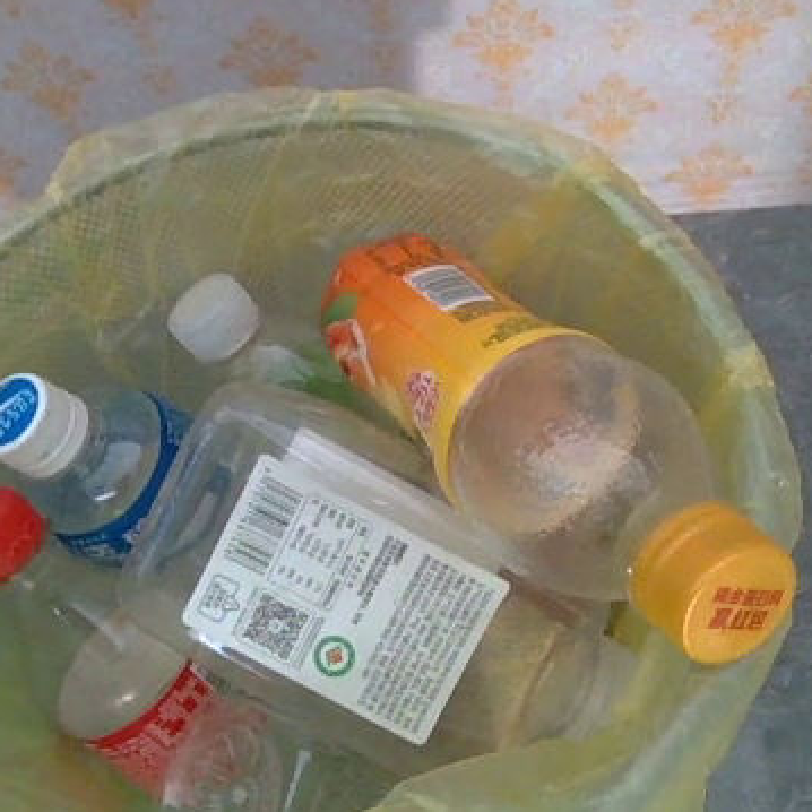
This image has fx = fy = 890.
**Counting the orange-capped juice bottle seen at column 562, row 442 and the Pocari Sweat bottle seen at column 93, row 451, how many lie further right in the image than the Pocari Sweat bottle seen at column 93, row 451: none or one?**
one

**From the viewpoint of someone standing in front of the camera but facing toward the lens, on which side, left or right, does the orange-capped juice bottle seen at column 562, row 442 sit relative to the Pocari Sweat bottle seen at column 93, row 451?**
left

